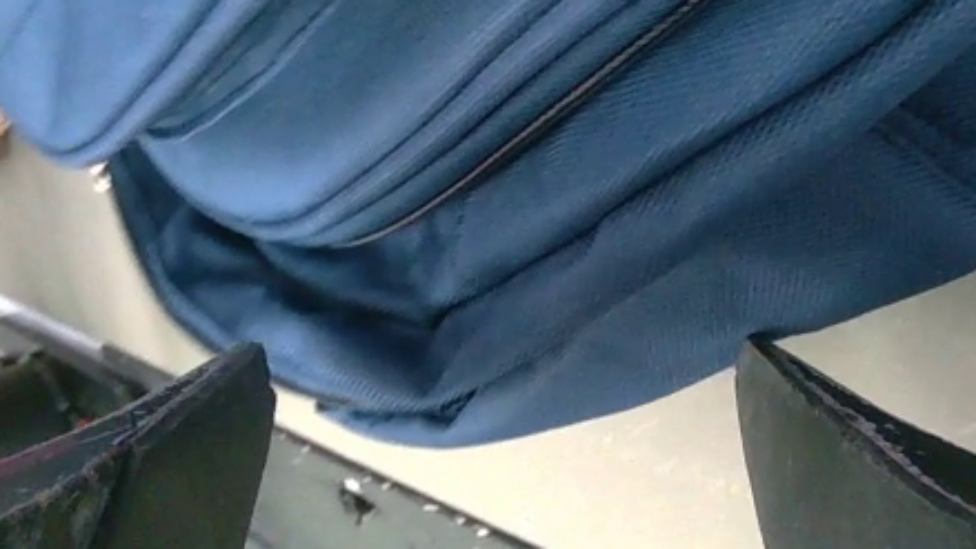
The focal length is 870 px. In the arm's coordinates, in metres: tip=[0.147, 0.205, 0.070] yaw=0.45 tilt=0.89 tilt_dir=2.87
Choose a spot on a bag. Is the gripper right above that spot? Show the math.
Bag: pixel (525, 54)
Going straight down, the gripper lands at: (507, 359)
Error right in the picture: about 0.023 m
Error up in the picture: about 0.055 m
Picture right, in the arm's axes = (cos(yaw), sin(yaw)) = (cos(0.45), sin(0.45)) = (0.900, 0.435)
Picture up, in the arm's axes = (-sin(yaw), cos(yaw)) = (-0.435, 0.900)
Move = error right * picture right + error up * picture up = 0.023 * (0.900, 0.435) + 0.055 * (-0.435, 0.900) = (-0.003, 0.060) m
New position = tip + move = (0.147, 0.205) + (-0.003, 0.060) = (0.144, 0.265) m
Distance to move = sqrt((-0.003)^2 + 0.060^2) = 0.060 m
Lined up (within 0.02 m)? 0.060 >= 0.02, so no
